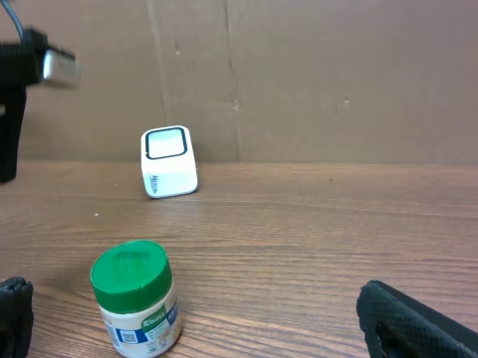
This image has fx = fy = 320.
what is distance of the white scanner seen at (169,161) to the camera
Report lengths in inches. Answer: Approximately 21.2 inches
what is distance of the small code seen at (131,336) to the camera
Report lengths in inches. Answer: Approximately 10.1 inches
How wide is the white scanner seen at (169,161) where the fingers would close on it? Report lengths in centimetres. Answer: Approximately 9.0 centimetres
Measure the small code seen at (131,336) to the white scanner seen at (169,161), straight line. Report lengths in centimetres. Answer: Approximately 32.2 centimetres
